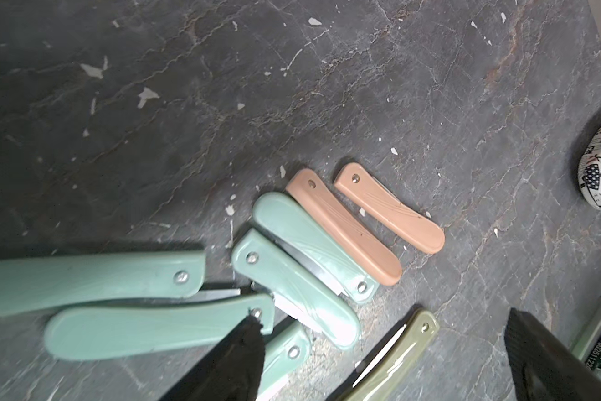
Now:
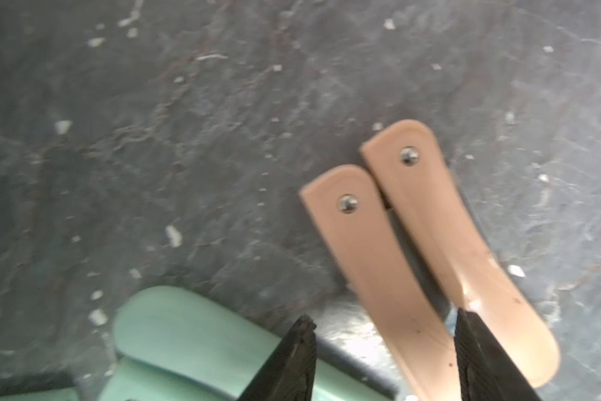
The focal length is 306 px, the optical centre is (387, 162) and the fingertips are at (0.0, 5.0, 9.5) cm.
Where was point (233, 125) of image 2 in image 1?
[321, 125]
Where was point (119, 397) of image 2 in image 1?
[247, 250]
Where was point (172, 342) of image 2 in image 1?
[280, 221]
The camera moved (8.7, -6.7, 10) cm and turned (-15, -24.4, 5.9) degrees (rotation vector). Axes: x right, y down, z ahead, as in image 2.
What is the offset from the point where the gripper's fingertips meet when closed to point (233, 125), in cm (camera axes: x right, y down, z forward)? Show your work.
Same point in image 1: (321, 125)
Lens distortion: small
With the camera's turn undone = (321, 125) rotated by (15, 24.4, -5.9) degrees = (446, 39)
Shift in x = 446 − 233 = 213 px
Pixels from centre = 446 − 387 = 59 px
Depth = (focal length × move right − pixels from centre × move ahead) / shift = (306 × 8.7 − 59 × 10) / 213 = (2662.2 − 590) / 213 = 2072.2 / 213 = 9.7 cm
Right of the camera = (x − centre x) × depth / focal length = (233 − 387) × 9.7 / 306 = -4.9 cm
Down from the camera = (y − centre y) × depth / focal length = (125 − 162) × 9.7 / 306 = -1.2 cm
Offset = (right, down, depth) − fingertips = (-4.9, -1.2, 9.7) − (0.0, 5.0, 9.5) = (-4.9, -6.2, 0.2) cm
Would the fingertips close on that exact spot? no
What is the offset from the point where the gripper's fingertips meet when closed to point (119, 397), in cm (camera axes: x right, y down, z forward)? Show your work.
Same point in image 1: (247, 250)
Lens distortion: small
With the camera's turn undone = (247, 250) rotated by (15, 24.4, -5.9) degrees = (393, 169)
Shift in x = 393 − 119 = 274 px
Pixels from centre = 393 − 387 = 6 px
Depth = (focal length × move right − pixels from centre × move ahead) / shift = (306 × 8.7 − 6 × 10) / 274 = (2662.2 − 60) / 274 = 2602.2 / 274 = 9.5 cm
Right of the camera ≈ -8.3 cm
Down from the camera ≈ 6.8 cm
Offset = (right, down, depth) − fingertips = (-8.3, 6.8, 9.5) − (0.0, 5.0, 9.5) = (-8.3, 1.8, 0.0) cm
Would the fingertips close on that exact spot? no
